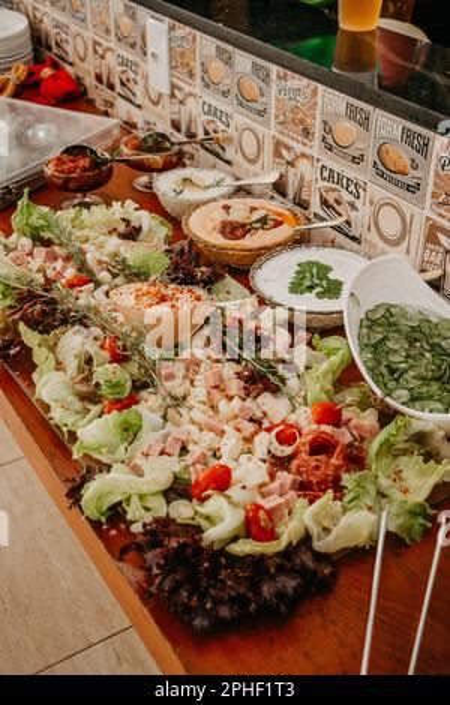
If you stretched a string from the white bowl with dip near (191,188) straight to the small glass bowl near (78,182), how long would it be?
0.22 meters.
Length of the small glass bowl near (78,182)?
0.11 meters.
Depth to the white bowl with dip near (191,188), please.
2.41 meters.
